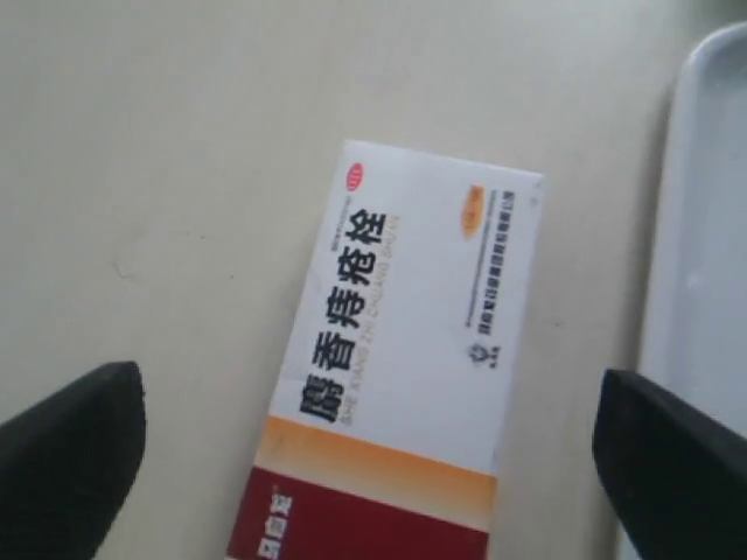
State the up/down offset of the tray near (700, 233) from the gripper's pointing line in the gripper's frame.

Up by 1.5 centimetres

How much does the wrist need to advance for the fingertips to be even with the box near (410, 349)?

1.9 centimetres

In the approach direction, what's the distance between the fingertips and the tray?
[a] 13.6 centimetres
[b] 3.4 centimetres
[c] 6.8 centimetres

[c] 6.8 centimetres

Compute the x-y correction (gripper frame, no approach) needed to point the gripper at the box.

Right by 0.8 centimetres and up by 0.3 centimetres

Left or right: where is the tray relative to the jaws?
[a] right
[b] left

[a] right

